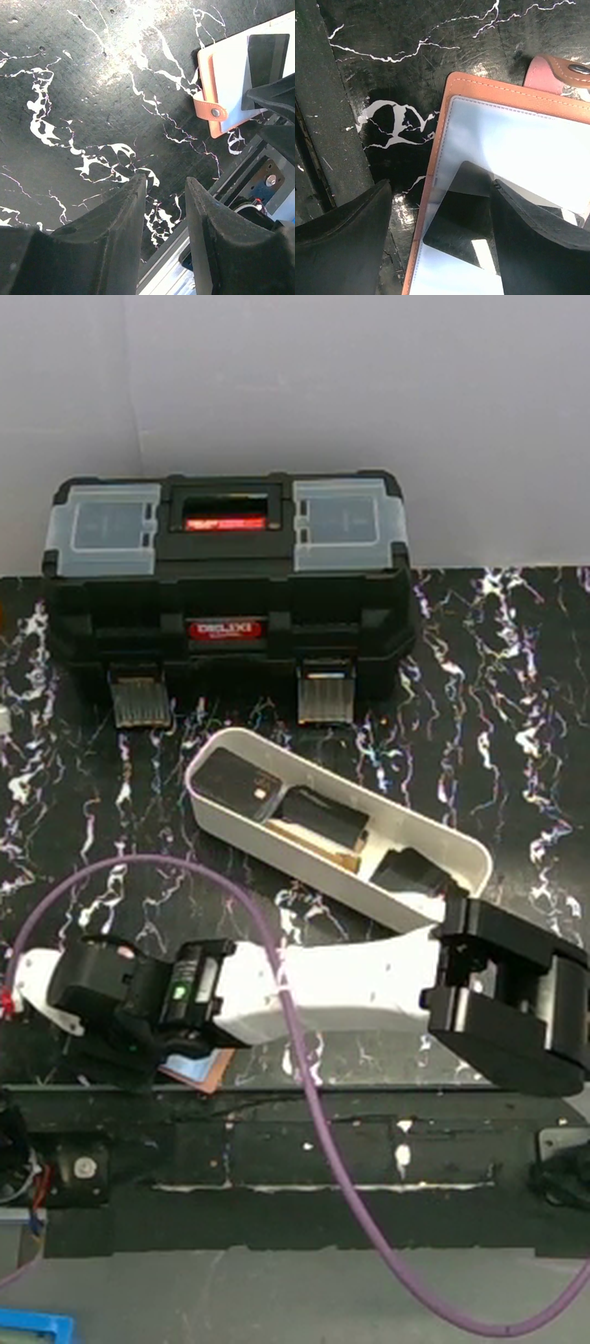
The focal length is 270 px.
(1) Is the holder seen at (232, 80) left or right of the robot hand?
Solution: right
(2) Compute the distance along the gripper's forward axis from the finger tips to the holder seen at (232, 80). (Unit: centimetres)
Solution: 16.8
